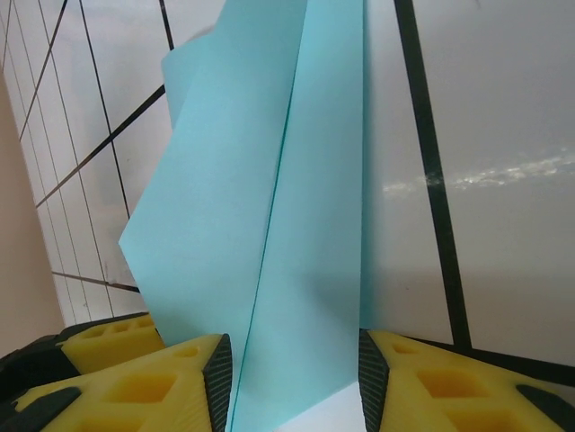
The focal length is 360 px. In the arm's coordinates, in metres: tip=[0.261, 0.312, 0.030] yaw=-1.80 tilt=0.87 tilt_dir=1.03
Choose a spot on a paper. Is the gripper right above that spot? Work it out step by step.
Paper: pixel (273, 228)
Going straight down, the gripper lands at: (334, 329)
Offset right in the image: about -0.022 m
Offset up in the image: about 0.028 m
Image right, in the arm's axes = (cos(yaw), sin(yaw)) = (cos(-1.80), sin(-1.80)) = (-0.227, -0.974)
Image up, in the arm's axes = (-sin(yaw), cos(yaw)) = (0.974, -0.227)
Move = offset right * image right + offset up * image up = -0.022 * (-0.227, -0.974) + 0.028 * (0.974, -0.227) = (0.032, 0.015) m
Goal = tip + move = (0.261, 0.312) + (0.032, 0.015) = (0.293, 0.327) m
Distance to move = sqrt(0.032^2 + 0.015^2) = 0.035 m
Lined up (within 0.02 m)? 0.035 >= 0.02, so no
